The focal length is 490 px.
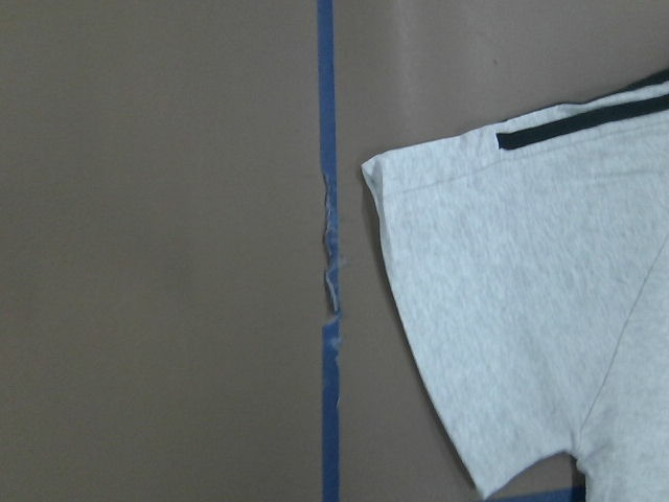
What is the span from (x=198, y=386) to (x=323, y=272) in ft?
0.31

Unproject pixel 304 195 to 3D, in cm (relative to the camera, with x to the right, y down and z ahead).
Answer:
(-1.8, -3.5, 29.2)

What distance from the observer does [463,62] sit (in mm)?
329

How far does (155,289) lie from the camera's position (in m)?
0.27

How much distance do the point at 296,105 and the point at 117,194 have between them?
11.5 centimetres

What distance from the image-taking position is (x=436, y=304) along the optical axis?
0.30m

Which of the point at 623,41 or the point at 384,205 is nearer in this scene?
the point at 384,205

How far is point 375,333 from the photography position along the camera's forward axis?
0.966ft

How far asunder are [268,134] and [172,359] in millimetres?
140

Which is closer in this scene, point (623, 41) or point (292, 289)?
point (292, 289)

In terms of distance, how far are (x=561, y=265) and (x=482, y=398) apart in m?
0.11

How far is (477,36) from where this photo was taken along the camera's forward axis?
1.097ft

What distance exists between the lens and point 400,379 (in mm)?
296

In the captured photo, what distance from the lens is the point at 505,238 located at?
32.3 centimetres

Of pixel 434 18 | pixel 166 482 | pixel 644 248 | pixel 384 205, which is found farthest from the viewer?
pixel 644 248

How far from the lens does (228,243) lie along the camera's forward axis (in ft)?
0.91

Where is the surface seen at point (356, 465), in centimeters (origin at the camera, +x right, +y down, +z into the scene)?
(1.3, 12.4, 28.4)

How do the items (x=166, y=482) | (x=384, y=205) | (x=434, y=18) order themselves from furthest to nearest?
(x=434, y=18) > (x=384, y=205) > (x=166, y=482)

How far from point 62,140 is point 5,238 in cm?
5.9

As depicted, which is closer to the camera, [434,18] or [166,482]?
[166,482]

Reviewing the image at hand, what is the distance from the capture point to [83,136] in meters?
0.26

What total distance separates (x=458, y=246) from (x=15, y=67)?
0.897ft

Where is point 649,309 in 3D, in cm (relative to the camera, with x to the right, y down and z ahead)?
(22.3, 3.9, 34.3)
